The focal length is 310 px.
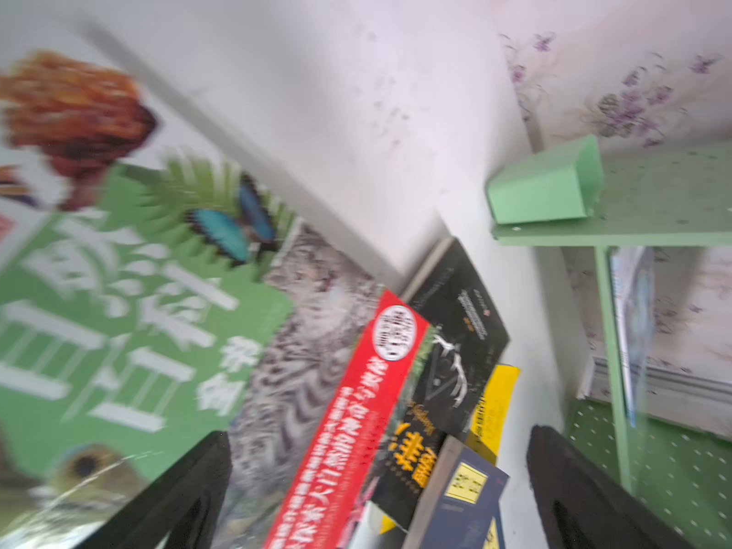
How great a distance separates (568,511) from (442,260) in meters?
0.221

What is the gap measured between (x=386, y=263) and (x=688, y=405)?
0.906 meters

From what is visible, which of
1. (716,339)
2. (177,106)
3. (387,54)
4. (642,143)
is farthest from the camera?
(716,339)

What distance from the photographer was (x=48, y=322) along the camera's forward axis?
12.2 centimetres

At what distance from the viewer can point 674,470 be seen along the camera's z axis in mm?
514

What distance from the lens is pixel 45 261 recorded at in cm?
12.2

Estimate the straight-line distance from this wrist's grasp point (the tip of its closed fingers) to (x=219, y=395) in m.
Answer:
0.097

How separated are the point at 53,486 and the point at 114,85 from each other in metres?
0.148

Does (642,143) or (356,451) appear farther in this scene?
(642,143)

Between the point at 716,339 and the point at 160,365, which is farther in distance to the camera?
the point at 716,339

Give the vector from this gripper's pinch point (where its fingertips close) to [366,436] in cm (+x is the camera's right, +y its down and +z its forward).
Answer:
(-0.5, 5.1, 11.0)

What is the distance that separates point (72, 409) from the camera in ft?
0.412

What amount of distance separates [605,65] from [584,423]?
2.053 ft

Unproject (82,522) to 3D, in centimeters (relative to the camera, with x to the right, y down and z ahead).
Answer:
(-10.9, 9.0, 12.7)

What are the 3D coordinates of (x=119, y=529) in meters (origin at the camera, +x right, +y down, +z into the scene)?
(-0.049, 0.047, 0.064)

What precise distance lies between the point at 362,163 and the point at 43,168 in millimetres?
184

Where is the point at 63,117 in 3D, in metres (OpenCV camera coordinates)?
(-0.115, -0.056, 0.124)

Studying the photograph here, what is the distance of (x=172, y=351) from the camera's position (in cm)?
14.4

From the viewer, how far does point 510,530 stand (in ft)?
1.539

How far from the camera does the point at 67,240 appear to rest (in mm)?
125

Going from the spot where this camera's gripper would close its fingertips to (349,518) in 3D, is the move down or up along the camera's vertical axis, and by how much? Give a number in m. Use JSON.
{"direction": "down", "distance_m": 0.097}

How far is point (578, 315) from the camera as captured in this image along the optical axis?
66.3 cm

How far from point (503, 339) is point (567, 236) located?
4.95 inches

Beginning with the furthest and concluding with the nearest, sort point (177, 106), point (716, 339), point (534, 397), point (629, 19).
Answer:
point (716, 339) → point (534, 397) → point (629, 19) → point (177, 106)

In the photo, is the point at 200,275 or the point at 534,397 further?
the point at 534,397

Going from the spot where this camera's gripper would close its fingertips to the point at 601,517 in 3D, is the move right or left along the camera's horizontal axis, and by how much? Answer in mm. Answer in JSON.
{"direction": "right", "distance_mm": 46}

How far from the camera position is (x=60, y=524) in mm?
123
